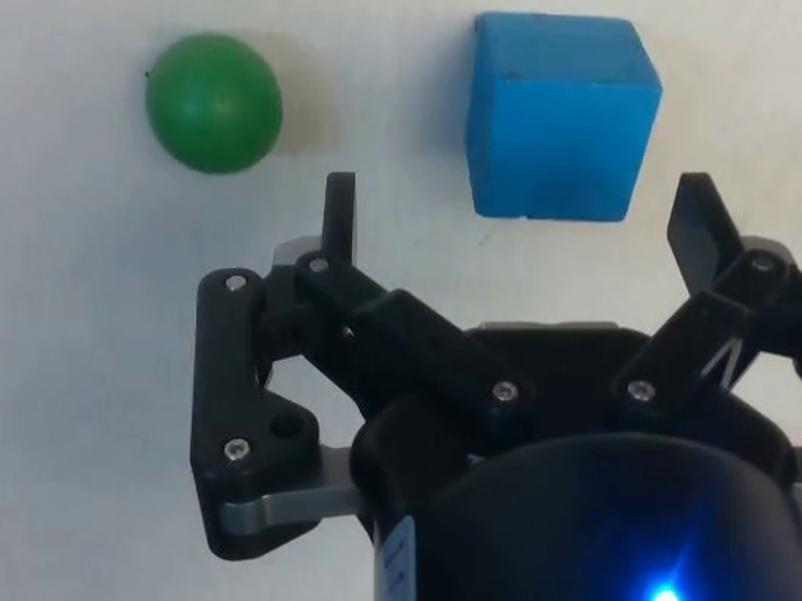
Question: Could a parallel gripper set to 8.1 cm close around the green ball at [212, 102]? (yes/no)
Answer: yes

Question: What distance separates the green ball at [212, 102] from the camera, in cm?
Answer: roughly 28.0 cm

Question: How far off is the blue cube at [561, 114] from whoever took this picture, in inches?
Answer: roughly 10.6 in

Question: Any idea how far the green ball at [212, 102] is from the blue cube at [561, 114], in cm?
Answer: roughly 10.6 cm

